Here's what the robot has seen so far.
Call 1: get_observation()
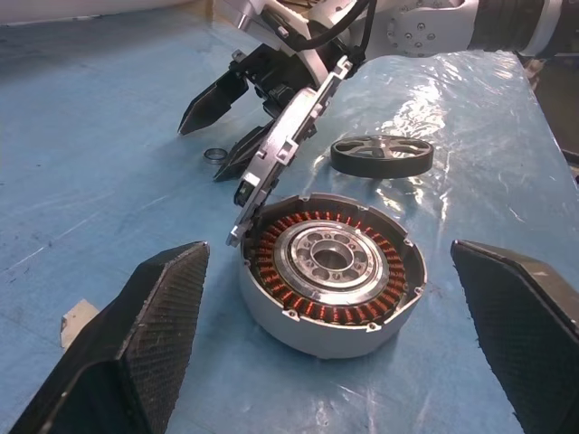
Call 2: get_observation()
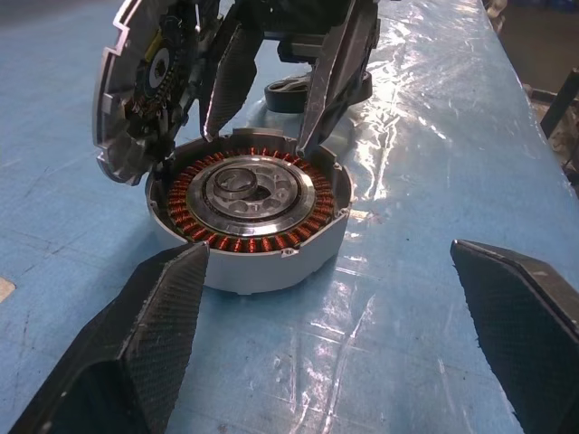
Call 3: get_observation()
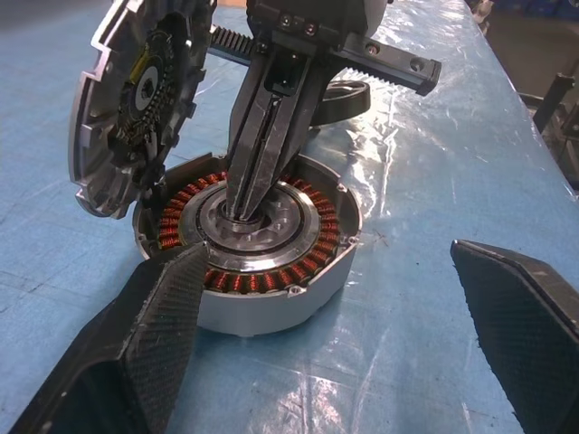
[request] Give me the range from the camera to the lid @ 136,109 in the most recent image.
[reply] roughly 11.9 cm
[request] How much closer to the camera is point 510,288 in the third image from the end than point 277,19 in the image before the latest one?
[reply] 8.9 cm
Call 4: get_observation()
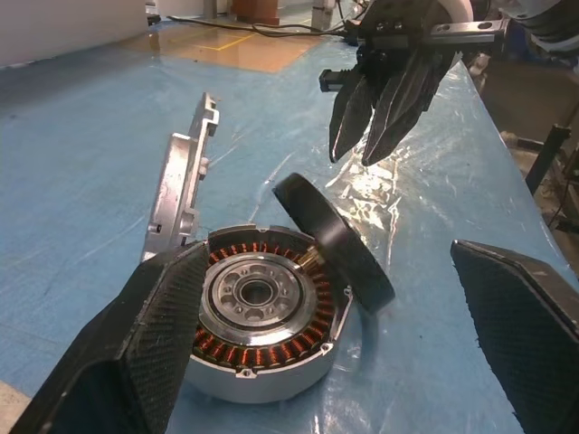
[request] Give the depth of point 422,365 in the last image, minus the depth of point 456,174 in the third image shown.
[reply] -5.6 cm
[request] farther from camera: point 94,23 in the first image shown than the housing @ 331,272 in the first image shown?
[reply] yep
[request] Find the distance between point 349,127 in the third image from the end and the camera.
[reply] roughly 26.9 cm
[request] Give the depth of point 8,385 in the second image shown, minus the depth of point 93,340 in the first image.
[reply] 6.4 cm
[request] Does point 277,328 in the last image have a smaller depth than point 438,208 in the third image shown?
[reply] yep
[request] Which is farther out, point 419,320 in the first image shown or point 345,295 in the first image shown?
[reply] point 419,320 in the first image shown
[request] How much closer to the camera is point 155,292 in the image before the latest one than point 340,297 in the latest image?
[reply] 10.2 cm
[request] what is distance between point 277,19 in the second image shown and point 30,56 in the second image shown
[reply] roughly 32.8 cm
